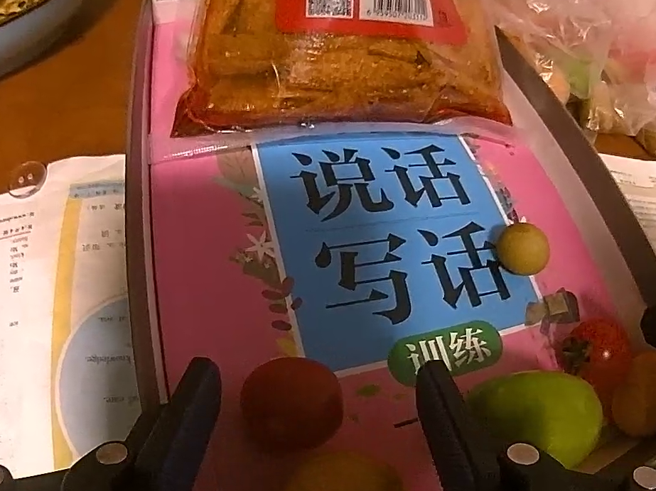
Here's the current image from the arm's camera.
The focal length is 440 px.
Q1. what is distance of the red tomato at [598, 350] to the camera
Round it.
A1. 15 cm

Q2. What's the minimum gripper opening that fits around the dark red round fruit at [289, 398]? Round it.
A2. 3 cm

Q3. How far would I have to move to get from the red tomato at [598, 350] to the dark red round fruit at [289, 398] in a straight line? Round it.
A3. 12 cm

